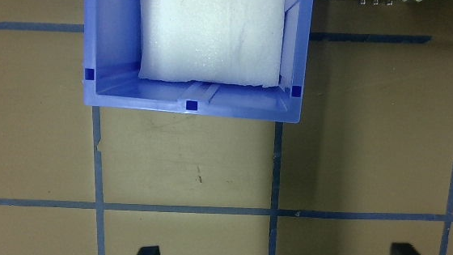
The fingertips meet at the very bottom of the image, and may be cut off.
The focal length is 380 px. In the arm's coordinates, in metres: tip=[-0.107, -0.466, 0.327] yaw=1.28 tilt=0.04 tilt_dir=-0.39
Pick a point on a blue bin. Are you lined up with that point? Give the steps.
Blue bin: at (112, 83)
Spot straight below the gripper: (255, 123)
Offset right in the picture ≈ -0.146 m
Offset up in the picture ≈ 0.062 m
Picture right, in the arm's axes = (cos(yaw), sin(yaw)) = (cos(1.28), sin(1.28)) = (0.287, 0.958)
Picture up, in the arm's axes = (-sin(yaw), cos(yaw)) = (-0.958, 0.287)
Move = offset right × picture right + offset up × picture up = -0.146 × (0.287, 0.958) + 0.062 × (-0.958, 0.287) = (-0.101, -0.122) m
Goal = tip + move = (-0.107, -0.466) + (-0.101, -0.122) = (-0.208, -0.588) m
Distance to move = √((-0.101)² + (-0.122)²) = 0.158 m
Lined up (within 0.02 m)? 0.158 ≥ 0.02, so no
